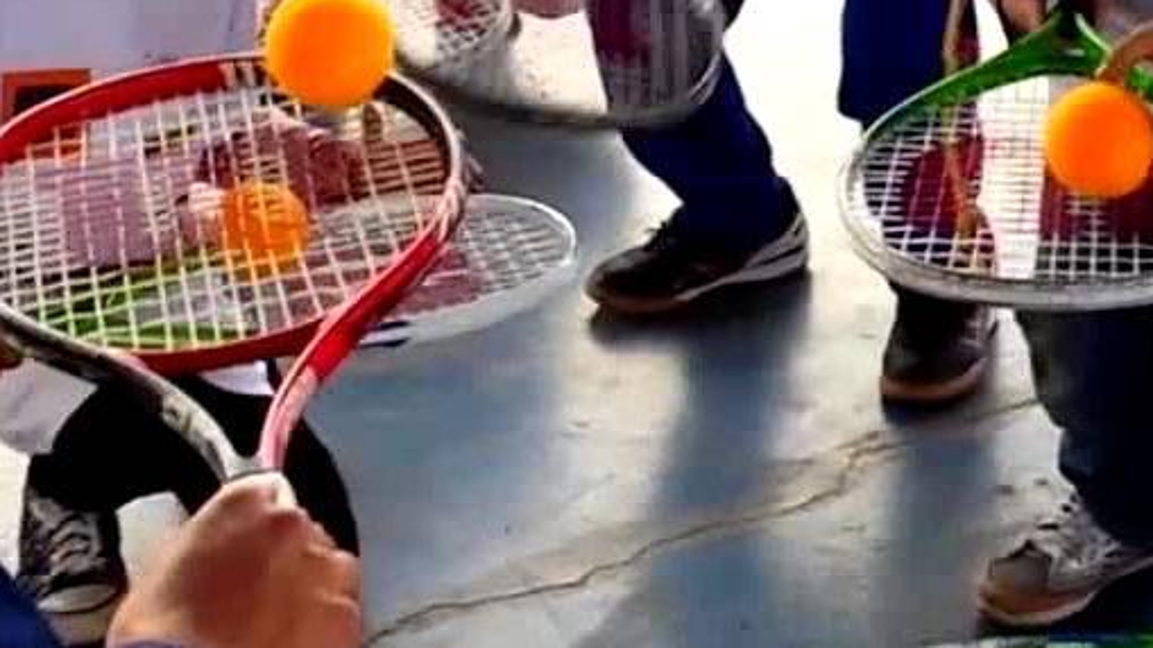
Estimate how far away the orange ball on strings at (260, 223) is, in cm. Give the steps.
Endpoints: (219, 223), (311, 223)
Real size ≈ 7.6 cm
Size in pixels = 311 - 219 = 92 px
Focal length ≈ 3190 px
Depth = focal length · real size / size in pixels = 3190 · 7.6 / 92 = 263.5 cm
